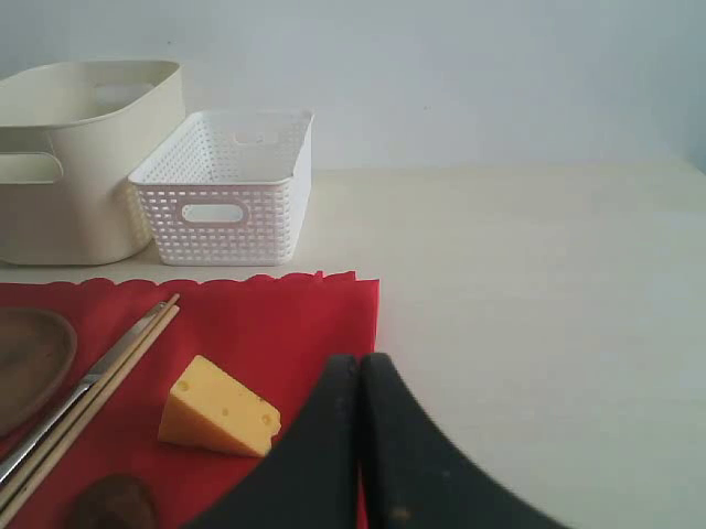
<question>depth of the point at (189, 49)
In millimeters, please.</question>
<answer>641 mm</answer>
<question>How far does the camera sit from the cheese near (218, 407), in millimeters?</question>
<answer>327 mm</answer>
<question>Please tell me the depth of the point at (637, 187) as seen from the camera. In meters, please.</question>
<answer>0.641 m</answer>
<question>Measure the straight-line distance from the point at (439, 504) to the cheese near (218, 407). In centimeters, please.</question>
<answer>28.6 cm</answer>
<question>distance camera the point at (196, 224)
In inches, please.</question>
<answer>19.3 in</answer>
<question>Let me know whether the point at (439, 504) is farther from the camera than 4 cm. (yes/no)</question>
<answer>yes</answer>
